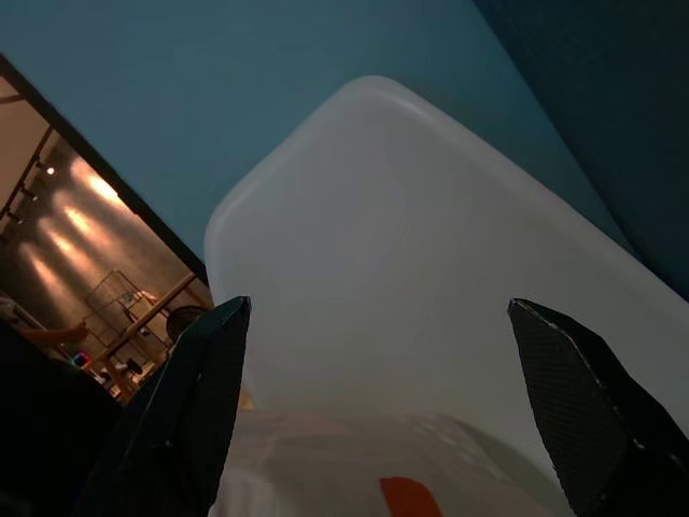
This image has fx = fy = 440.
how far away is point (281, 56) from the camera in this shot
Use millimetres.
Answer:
421 millimetres.
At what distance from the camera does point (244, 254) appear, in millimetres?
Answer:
447 millimetres.
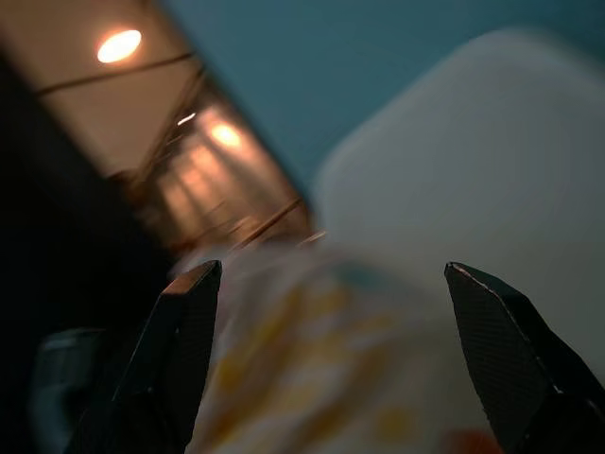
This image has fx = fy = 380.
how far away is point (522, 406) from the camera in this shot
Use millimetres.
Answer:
75 millimetres.
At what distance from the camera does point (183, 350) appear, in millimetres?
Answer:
79 millimetres.
